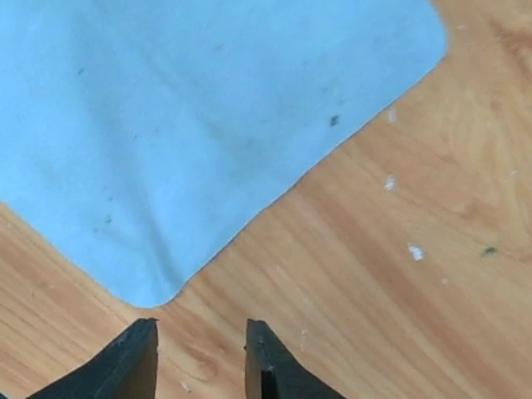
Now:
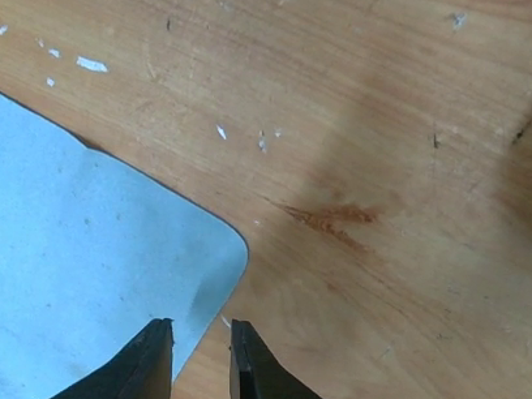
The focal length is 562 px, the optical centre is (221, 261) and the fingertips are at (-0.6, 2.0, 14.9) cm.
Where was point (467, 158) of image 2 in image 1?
out of view
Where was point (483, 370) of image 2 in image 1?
out of view
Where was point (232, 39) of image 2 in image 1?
out of view
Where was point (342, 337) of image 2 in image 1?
[481, 154]
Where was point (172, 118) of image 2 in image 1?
out of view
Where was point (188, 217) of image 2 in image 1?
[411, 0]
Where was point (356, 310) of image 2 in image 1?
[502, 132]
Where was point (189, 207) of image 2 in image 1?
out of view
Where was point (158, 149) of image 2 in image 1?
out of view
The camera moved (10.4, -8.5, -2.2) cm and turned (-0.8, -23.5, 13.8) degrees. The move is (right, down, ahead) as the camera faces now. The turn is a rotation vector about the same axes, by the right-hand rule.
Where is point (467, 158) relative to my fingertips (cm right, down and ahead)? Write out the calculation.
Same point in image 1: out of view, so can't triangulate
Depth ≈ 13.0 cm
Right of the camera = (x - centre x) × depth / focal length = (467 - 221) × 13.0 / 562 = 5.7 cm
Down from the camera = (y - centre y) × depth / focal length = (158 - 261) × 13.0 / 562 = -2.4 cm
From the fingertips = (right, down, depth) - fingertips = (5.7, -2.4, 13.0) - (-0.6, 2.0, 14.9) = (6.3, -4.4, -1.9) cm
Is that point where the fingertips would close? no
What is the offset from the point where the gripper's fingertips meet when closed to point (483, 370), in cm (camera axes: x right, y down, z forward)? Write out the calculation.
Same point in image 1: out of view, so can't triangulate
Depth ≈ 14.9 cm
Right of the camera = (x - centre x) × depth / focal length = (483 - 221) × 14.9 / 562 = 6.9 cm
Down from the camera = (y - centre y) × depth / focal length = (370 - 261) × 14.9 / 562 = 2.9 cm
From the fingertips = (right, down, depth) - fingertips = (6.9, 2.9, 14.9) - (-0.6, 2.0, 14.9) = (7.5, 0.9, 0.0) cm
Is that point where the fingertips would close? no
